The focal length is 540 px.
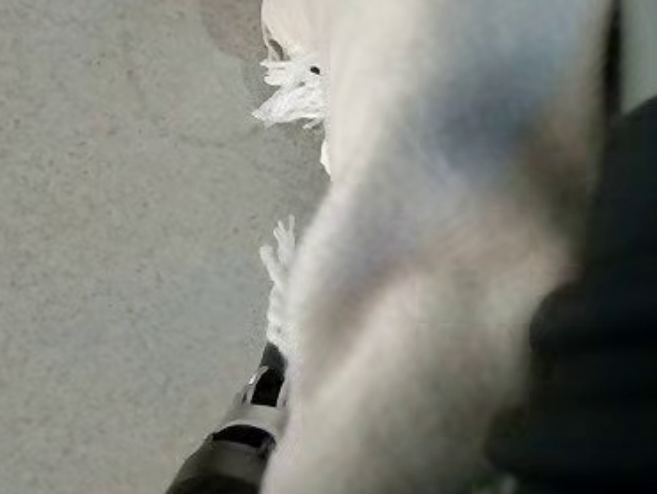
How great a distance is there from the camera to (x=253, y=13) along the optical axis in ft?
1.179

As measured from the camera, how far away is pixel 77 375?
44.7cm

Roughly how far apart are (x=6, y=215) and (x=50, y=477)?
0.212m

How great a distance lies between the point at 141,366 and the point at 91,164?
0.521 feet

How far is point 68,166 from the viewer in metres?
0.386

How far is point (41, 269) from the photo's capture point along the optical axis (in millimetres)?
411

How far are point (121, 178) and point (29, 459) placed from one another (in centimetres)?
23.2

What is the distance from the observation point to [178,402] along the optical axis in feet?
1.541

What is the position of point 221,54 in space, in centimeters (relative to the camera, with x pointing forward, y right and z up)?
(36.8, -7.0, 12.9)

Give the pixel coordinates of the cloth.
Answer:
(434, 111)

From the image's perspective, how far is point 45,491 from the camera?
48.1 cm

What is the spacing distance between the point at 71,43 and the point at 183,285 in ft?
0.586

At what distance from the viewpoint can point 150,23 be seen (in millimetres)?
357

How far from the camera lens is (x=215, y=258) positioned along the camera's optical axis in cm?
42.6

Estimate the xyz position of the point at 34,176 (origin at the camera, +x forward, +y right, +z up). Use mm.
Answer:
(387, -187, 48)
